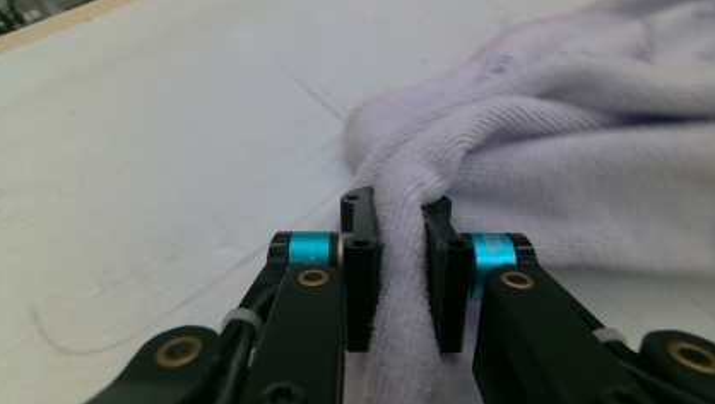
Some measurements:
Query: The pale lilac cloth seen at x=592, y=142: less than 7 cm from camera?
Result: No.
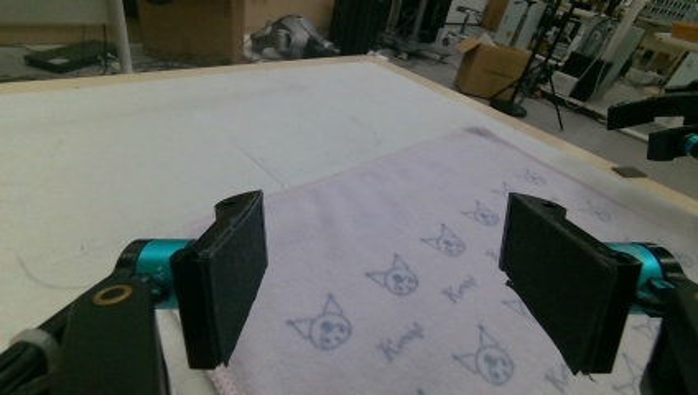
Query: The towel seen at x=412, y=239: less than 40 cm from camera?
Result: Yes.
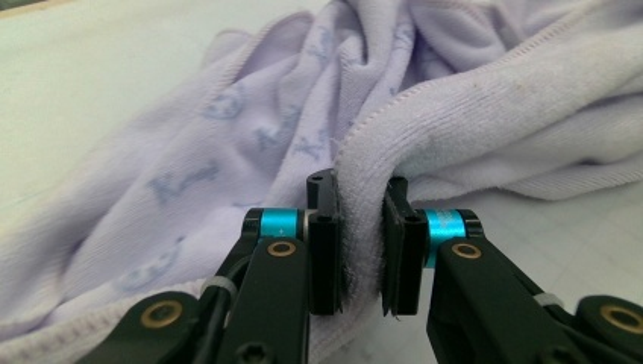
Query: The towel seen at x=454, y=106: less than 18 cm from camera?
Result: Yes.
